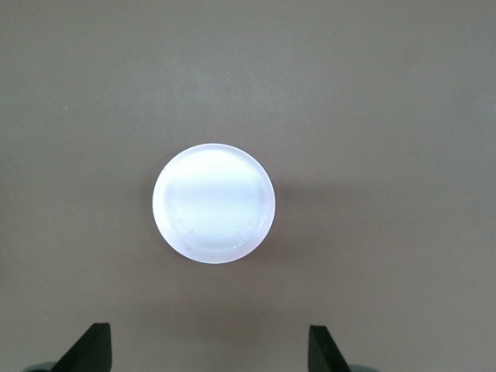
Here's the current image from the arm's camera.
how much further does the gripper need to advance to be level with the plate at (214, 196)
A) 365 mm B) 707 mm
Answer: A
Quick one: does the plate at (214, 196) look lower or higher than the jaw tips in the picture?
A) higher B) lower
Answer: A
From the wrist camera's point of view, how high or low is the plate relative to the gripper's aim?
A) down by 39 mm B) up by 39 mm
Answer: B
